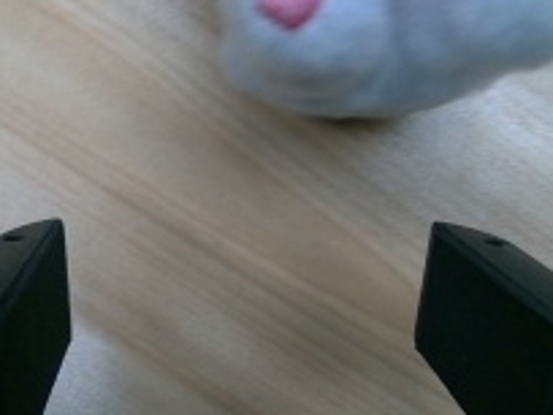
Give me the range from the camera to point (269, 280). Report lengths in metres. Number only.
Answer: 0.125
Where along the depth axis is point (478, 326), counting from the camera (metres)? Number only.
Answer: 0.086
What's the depth of point (361, 42) in this frame (metres)? Number only.
Answer: 0.080
